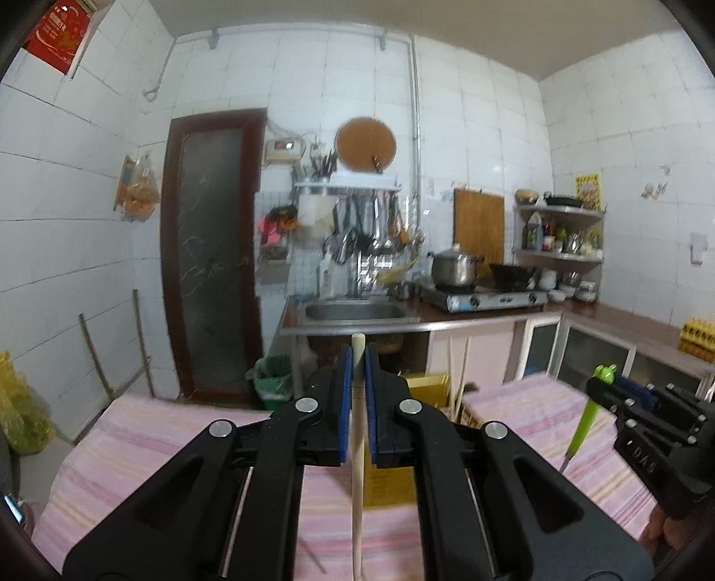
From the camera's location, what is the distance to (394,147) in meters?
1.50

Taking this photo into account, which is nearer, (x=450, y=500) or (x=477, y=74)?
(x=450, y=500)

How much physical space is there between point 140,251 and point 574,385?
2757mm

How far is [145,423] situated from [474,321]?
120.1 cm

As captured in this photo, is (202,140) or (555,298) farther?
(555,298)

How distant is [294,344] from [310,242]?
0.65 m

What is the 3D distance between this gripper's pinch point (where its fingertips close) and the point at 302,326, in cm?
93.5

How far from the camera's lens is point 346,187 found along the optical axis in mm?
1439

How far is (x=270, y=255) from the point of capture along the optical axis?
1366 millimetres

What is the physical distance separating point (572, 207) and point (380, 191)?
132.9 cm

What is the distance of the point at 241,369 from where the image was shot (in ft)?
5.21

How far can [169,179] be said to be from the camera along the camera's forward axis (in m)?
1.30

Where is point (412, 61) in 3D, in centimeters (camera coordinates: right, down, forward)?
(38.1, -154.2, 141.0)

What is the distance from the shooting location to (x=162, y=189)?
4.249 feet

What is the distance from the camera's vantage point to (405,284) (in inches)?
61.76

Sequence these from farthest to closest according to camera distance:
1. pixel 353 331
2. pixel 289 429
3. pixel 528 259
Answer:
pixel 528 259, pixel 353 331, pixel 289 429

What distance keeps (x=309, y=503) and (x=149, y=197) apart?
1702mm

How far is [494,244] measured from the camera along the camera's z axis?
5.629 ft

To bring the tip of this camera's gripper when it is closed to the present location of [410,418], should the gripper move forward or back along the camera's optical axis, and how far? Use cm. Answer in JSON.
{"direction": "back", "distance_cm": 6.2}

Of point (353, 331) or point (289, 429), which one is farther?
point (353, 331)

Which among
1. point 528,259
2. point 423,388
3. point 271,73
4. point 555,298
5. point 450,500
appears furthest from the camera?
point 528,259

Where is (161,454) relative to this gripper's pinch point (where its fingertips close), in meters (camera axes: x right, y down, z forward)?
(-0.315, 0.238, 0.166)

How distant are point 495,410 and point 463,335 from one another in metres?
0.75

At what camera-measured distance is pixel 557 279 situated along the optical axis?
5.660 ft

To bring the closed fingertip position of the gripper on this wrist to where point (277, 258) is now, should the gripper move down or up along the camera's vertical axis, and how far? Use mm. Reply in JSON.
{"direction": "up", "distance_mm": 168}

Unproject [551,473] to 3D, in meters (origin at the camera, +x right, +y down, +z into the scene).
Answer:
(0.045, 0.044, 0.041)

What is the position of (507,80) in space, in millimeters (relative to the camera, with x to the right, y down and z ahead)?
(1269, -1727, 1583)
